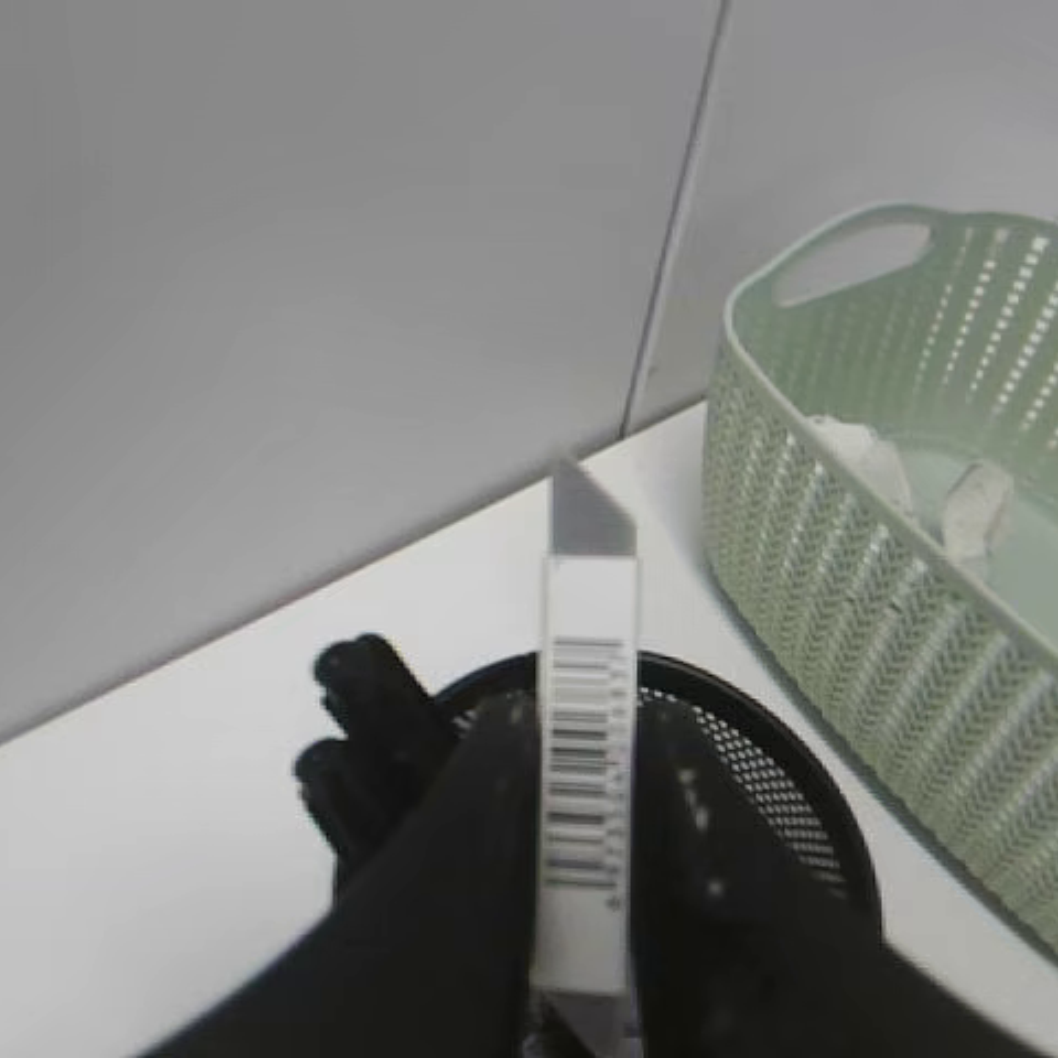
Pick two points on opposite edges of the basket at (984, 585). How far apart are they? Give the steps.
Physical size ≈ 20.6 cm
Edges: (984, 214), (984, 893)
Apparent size = 893 - 214 = 679 px
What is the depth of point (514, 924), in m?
0.086
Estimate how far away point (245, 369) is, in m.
0.253
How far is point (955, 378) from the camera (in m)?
0.383
